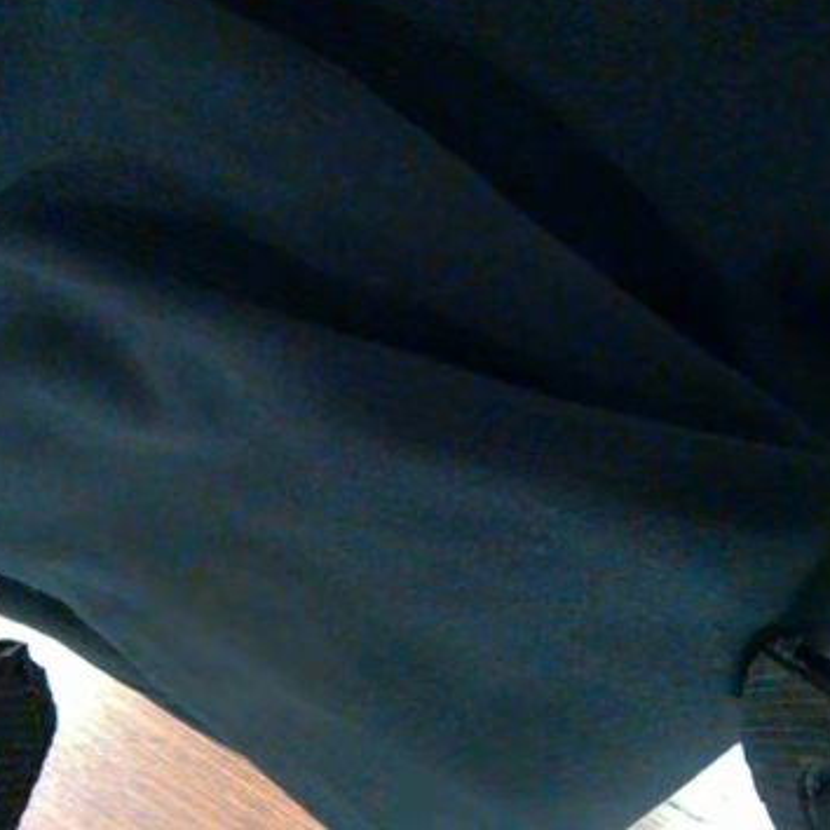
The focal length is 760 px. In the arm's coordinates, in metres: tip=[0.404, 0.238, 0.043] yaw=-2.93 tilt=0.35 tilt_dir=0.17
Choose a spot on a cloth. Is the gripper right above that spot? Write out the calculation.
Cloth: at (338, 334)
Going straight down, the gripper lands at: (444, 578)
Gap right in the picture ≈ -0.017 m
Gap up in the picture ≈ 0.036 m
Picture right, in the arm's axes = (cos(yaw), sin(yaw)) = (cos(-2.93), sin(-2.93)) = (-0.978, -0.210)
Picture up, in the arm's axes = (-sin(yaw), cos(yaw)) = (0.210, -0.978)
Move = gap right × picture right + gap up × picture up = -0.017 × (-0.978, -0.210) + 0.036 × (0.210, -0.978) = (0.024, -0.032) m
Target = tip + move = (0.404, 0.238) + (0.024, -0.032) = (0.428, 0.206) m
Distance to move = √(0.024² + (-0.032)²) = 0.040 m
Lined up (within 0.02 m)? 0.040 ≥ 0.02, so no
